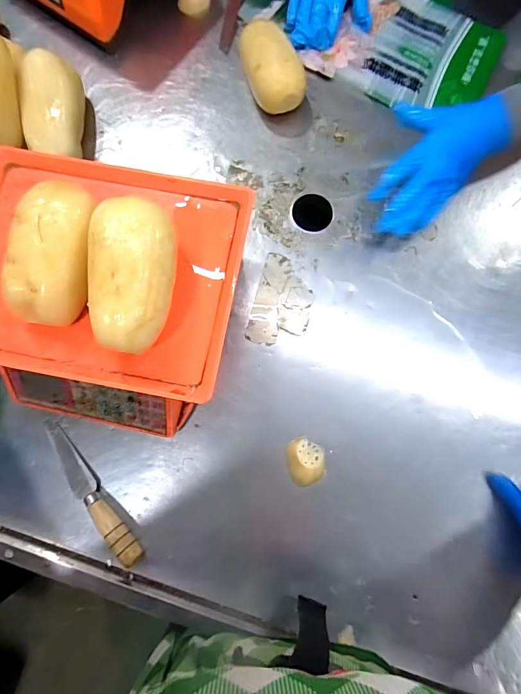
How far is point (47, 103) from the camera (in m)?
0.479
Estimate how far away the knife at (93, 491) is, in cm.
45.0
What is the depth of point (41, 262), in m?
0.326
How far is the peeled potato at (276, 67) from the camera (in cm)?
52.4
